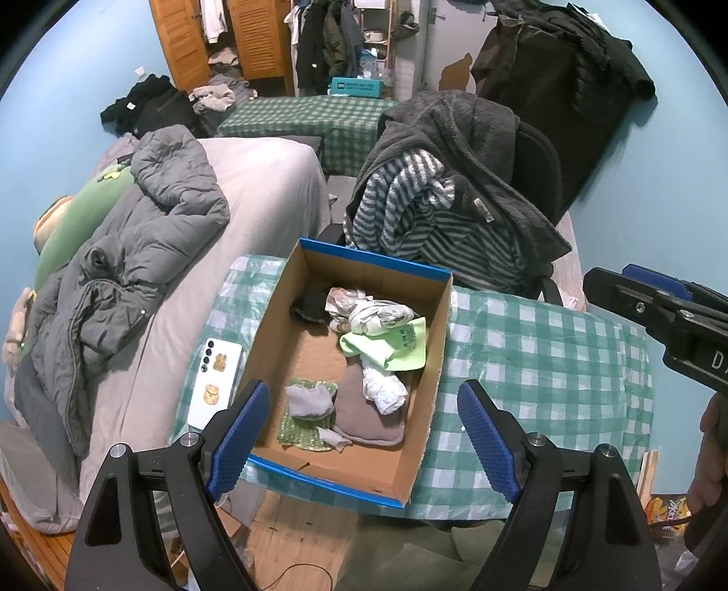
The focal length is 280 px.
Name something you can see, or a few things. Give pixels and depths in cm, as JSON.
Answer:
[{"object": "white phone", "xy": [216, 381], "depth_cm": 40.5}, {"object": "green sponge mat", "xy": [299, 432], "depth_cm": 37.1}, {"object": "white crumpled sock", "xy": [384, 390], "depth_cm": 33.7}, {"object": "grey quilt", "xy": [133, 254], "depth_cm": 69.5}, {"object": "lime green cloth", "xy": [391, 345], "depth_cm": 37.2}, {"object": "blue-edged cardboard box", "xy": [290, 286], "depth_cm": 40.7}]

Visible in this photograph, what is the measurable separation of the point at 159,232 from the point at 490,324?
36.89 inches

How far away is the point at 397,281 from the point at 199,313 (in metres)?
0.628

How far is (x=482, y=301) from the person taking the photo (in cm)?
46.6

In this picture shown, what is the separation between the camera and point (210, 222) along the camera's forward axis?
2.571 feet

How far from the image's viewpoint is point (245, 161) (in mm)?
1016

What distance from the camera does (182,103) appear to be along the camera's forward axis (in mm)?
1156

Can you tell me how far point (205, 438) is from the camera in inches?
3.19

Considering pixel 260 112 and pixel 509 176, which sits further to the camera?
pixel 260 112

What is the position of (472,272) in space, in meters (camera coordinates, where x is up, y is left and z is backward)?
(0.086, -0.278, -0.666)

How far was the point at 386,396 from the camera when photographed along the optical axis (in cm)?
33.5

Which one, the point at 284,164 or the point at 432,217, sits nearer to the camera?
the point at 432,217

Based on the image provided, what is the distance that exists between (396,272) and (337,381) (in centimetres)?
18.5

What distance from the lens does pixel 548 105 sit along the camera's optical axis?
593 mm

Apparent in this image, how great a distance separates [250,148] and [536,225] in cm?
119.5

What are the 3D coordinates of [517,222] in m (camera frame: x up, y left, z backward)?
(0.174, -0.325, -0.503)

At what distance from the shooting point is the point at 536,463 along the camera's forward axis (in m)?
0.067

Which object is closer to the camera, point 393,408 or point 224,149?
point 393,408
